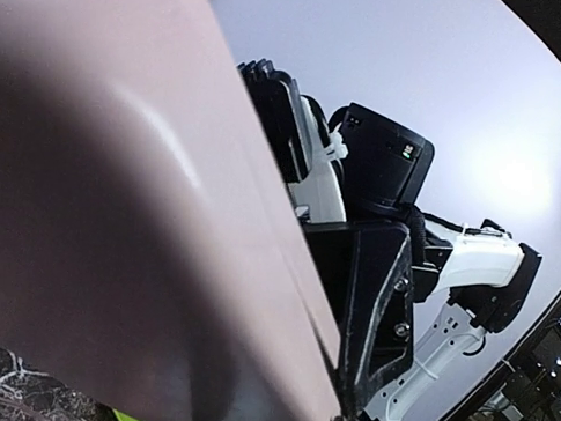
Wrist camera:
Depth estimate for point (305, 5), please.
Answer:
~75.2 centimeters
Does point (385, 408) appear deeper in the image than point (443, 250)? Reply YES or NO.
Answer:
YES
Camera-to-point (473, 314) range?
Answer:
~45.8 centimeters
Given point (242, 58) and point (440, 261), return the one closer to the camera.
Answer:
point (440, 261)
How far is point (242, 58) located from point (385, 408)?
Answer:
~67.3 centimeters
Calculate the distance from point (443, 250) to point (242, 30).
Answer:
~64.2 centimeters
